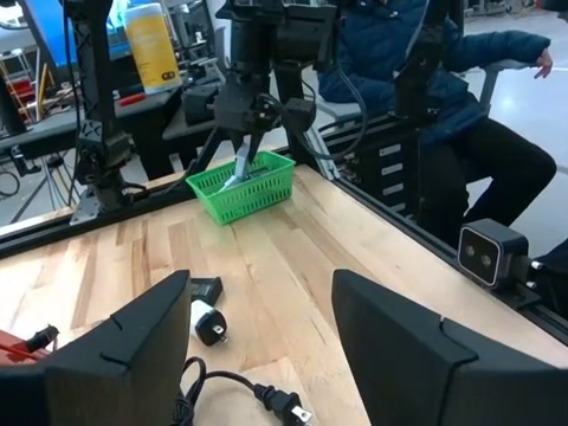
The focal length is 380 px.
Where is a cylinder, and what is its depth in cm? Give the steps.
Location: (148, 34)
Opposite edges: (133, 53), (170, 43)
Size in the image = sqrt((170 - 133)^2 + (53 - 43)^2) = 38 px
True size ≈ 10.1 cm
Distance from the camera = focal length * true size / size in the image = 380 * 10.1 / 38 = 101.0 cm
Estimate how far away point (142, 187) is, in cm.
73.7
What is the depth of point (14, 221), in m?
3.319
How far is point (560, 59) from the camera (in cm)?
328.9
